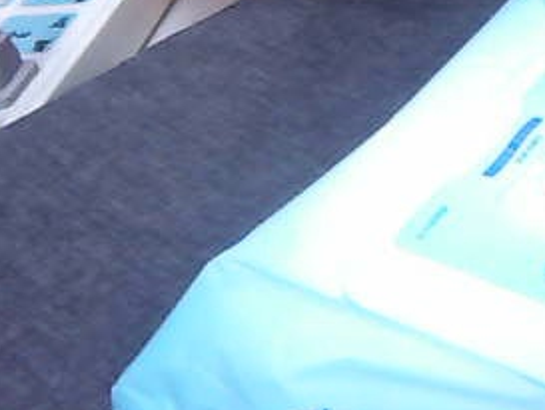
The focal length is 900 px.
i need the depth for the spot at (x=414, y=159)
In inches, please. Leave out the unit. 9.3
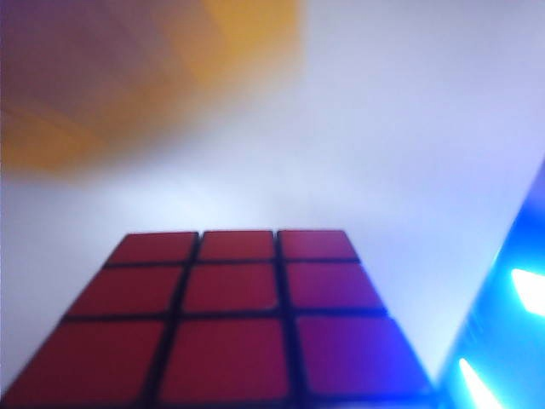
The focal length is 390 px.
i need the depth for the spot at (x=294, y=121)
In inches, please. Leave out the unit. 8.6
